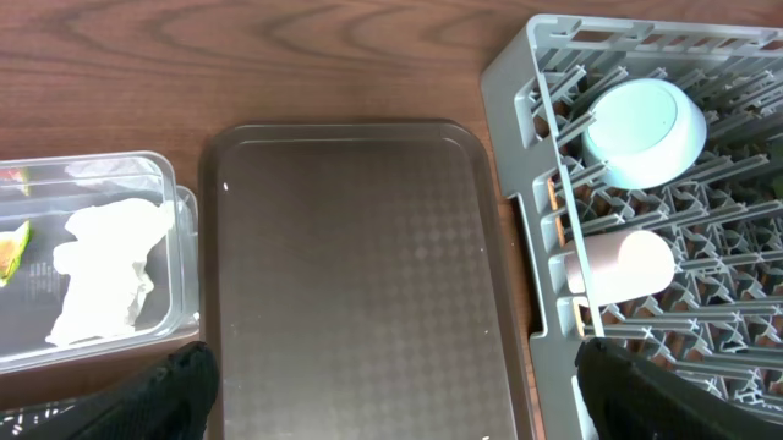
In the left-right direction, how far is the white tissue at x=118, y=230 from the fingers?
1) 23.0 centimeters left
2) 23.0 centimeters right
1
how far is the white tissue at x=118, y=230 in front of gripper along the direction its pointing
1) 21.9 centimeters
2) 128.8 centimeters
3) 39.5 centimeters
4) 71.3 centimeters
1
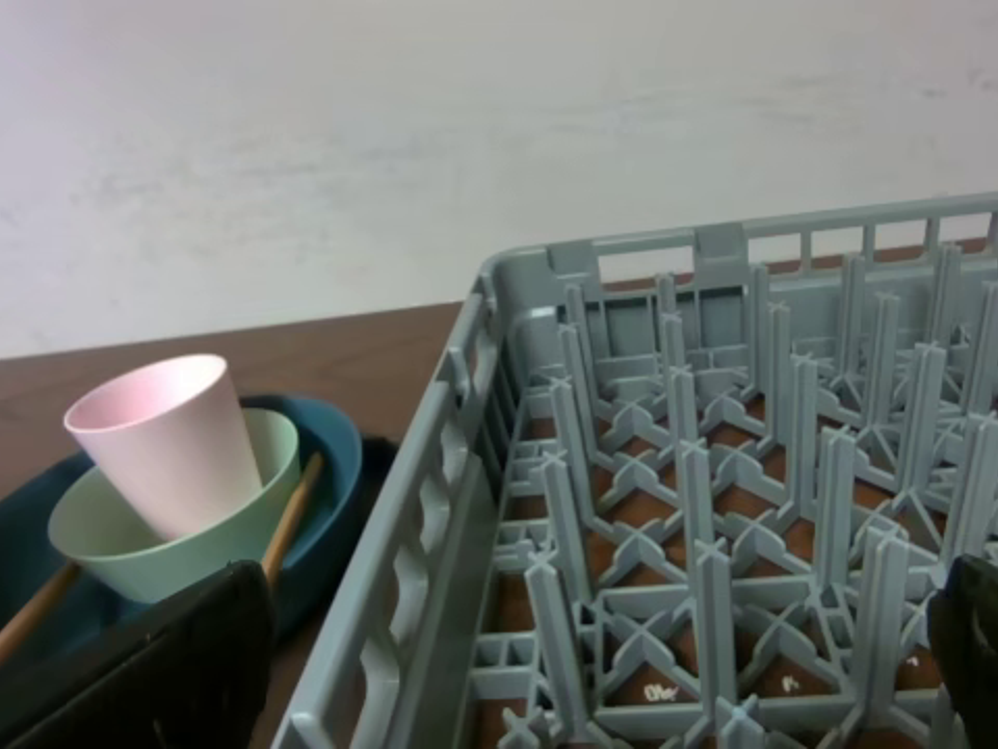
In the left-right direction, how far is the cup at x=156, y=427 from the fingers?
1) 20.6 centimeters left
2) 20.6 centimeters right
1
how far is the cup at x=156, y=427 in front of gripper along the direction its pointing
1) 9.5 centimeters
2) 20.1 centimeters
2
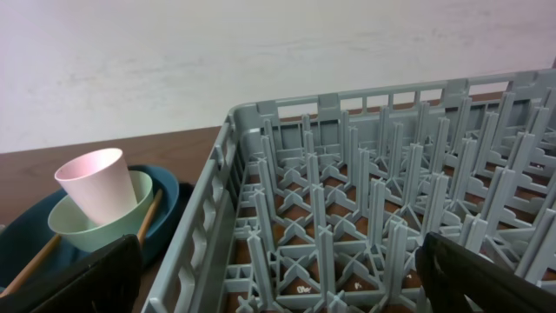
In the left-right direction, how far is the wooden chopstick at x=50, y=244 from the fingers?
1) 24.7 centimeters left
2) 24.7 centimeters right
1
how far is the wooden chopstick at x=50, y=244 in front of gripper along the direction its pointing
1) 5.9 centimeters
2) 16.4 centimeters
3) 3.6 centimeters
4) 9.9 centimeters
2
